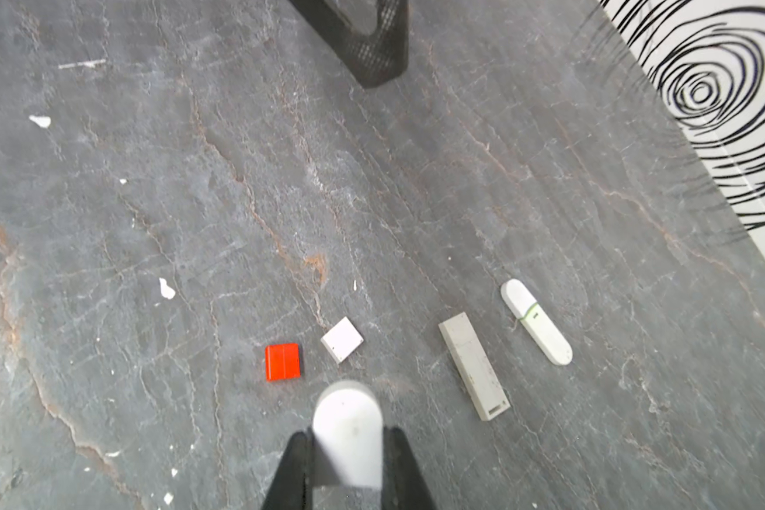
[request] what is distance of the rounded white cap at pixel (348, 423) to the camera
No need to be exact. Say it as you would aloud.
[reply] nine centimetres
